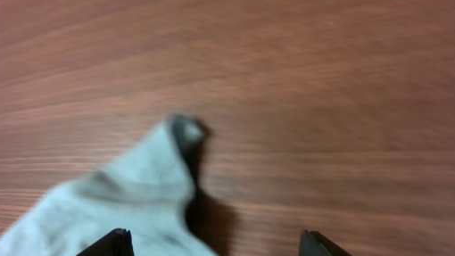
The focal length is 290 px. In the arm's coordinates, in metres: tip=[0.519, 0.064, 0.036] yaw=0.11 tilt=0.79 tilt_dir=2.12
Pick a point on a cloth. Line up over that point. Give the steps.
Cloth: pixel (134, 195)
Going straight down, the gripper lands at: (255, 235)
Error right in the picture ≈ -0.072 m
Error up in the picture ≈ 0.020 m
Picture right, in the arm's axes = (cos(yaw), sin(yaw)) = (cos(0.11), sin(0.11)) = (0.994, 0.110)
Picture up, in the arm's axes = (-sin(yaw), cos(yaw)) = (-0.110, 0.994)
Move = error right · picture right + error up · picture up = -0.072 · (0.994, 0.110) + 0.020 · (-0.110, 0.994) = (-0.074, 0.012) m
New position = tip + move = (0.519, 0.064) + (-0.074, 0.012) = (0.445, 0.076) m
Length of the move = √((-0.074)² + 0.012²) = 0.075 m
Lined up to begin with (within 0.02 m)? 0.075 ≥ 0.02, so no
